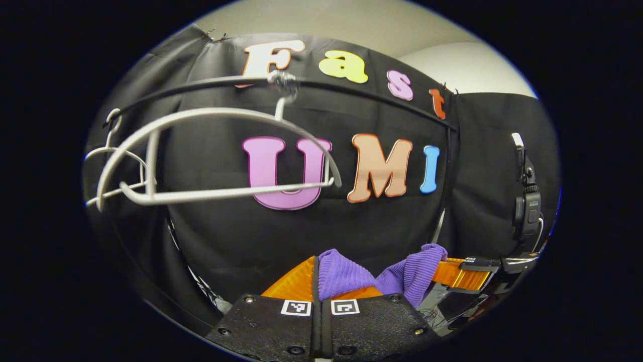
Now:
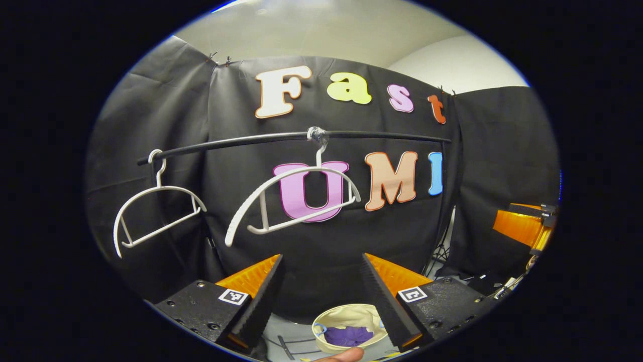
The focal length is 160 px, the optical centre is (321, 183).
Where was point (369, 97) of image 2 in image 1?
[366, 77]
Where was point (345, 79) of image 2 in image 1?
[341, 57]
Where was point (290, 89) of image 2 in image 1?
[277, 60]
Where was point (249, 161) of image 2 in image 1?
[218, 131]
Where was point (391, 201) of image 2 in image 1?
[377, 193]
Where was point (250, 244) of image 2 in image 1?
[211, 230]
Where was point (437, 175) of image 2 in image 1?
[431, 172]
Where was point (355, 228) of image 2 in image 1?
[335, 221]
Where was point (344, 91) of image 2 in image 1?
[338, 68]
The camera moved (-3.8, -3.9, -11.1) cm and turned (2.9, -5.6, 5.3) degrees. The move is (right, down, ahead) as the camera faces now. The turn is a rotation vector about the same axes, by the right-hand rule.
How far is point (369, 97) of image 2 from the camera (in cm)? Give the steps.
Match in image 1: (366, 77)
Lens distortion: too large to triangulate
Estimated depth ≈ 66.1 cm
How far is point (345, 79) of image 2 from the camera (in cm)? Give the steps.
Match in image 1: (341, 57)
Lens distortion: too large to triangulate
Estimated depth ≈ 64.8 cm
